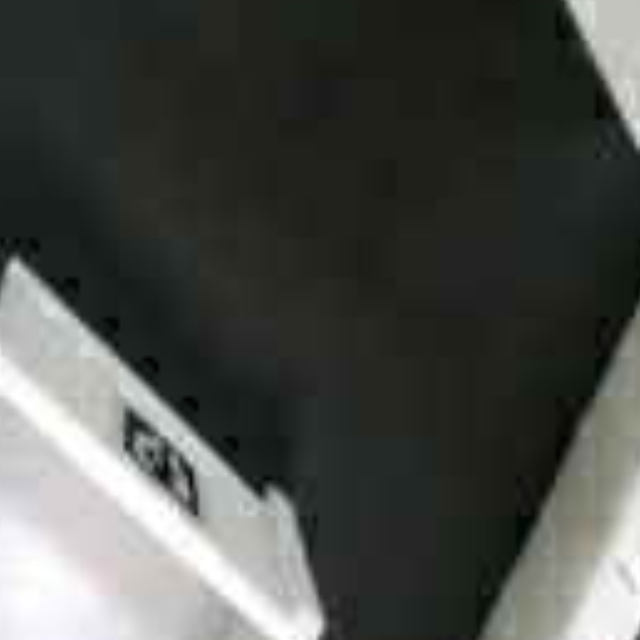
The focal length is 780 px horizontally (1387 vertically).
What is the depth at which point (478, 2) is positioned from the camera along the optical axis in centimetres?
22.0

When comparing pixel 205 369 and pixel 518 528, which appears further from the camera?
pixel 518 528

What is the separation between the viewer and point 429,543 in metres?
0.24

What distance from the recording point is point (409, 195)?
0.22 meters

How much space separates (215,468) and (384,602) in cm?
6.1

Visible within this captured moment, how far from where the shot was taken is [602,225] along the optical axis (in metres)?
0.24

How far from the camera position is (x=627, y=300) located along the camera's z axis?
9.63 inches

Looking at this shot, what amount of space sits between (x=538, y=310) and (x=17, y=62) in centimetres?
15.0

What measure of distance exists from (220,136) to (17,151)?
0.05m

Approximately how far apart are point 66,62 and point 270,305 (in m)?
0.06

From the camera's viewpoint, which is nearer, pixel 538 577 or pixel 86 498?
pixel 86 498

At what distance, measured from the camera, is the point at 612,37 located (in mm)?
228

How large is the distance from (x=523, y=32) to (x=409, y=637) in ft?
0.36

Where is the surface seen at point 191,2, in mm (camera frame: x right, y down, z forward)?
(-32, -45, 203)

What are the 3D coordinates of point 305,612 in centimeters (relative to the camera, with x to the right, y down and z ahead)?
(-0.4, 4.0, 18.8)

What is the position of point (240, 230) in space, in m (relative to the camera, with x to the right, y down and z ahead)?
(-0.021, -0.014, 0.214)

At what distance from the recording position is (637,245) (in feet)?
0.80

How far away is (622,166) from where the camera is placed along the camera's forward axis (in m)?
0.24

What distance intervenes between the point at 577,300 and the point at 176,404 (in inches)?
4.85

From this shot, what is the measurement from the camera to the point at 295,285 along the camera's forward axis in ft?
0.72
